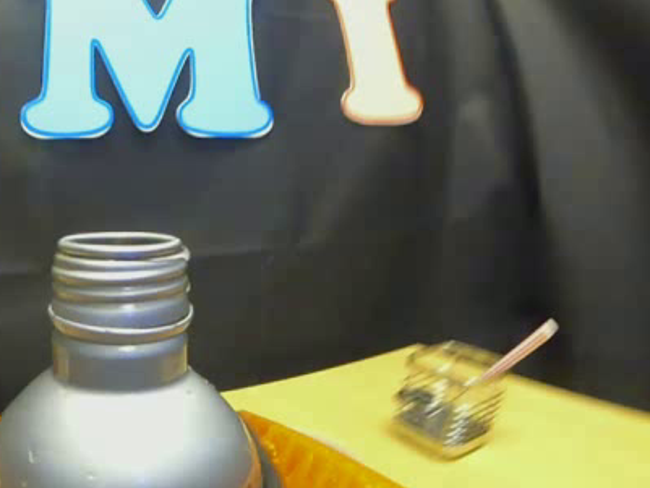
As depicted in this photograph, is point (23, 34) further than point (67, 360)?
Yes

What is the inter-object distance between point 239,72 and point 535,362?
0.820 m

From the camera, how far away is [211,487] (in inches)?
3.75

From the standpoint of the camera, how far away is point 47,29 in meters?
0.526

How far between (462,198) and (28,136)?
82.0 cm

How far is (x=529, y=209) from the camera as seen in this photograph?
42.54 inches

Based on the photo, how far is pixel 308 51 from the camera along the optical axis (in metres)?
0.792

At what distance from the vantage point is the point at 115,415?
94mm

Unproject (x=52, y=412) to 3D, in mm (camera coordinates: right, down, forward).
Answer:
(-52, 41, 92)

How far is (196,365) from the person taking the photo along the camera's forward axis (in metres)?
0.694

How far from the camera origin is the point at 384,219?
2.991ft

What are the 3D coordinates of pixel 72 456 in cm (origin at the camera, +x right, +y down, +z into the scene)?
(-4.4, 4.8, 8.6)

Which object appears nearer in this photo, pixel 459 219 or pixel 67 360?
pixel 67 360

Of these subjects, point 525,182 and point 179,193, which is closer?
point 179,193

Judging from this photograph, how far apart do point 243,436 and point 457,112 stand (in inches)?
41.28

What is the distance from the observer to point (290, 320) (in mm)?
792

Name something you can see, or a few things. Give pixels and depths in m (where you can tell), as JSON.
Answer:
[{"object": "table", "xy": [626, 482]}, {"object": "cup", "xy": [446, 398], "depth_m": 0.530}]

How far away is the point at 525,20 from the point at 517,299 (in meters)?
0.667
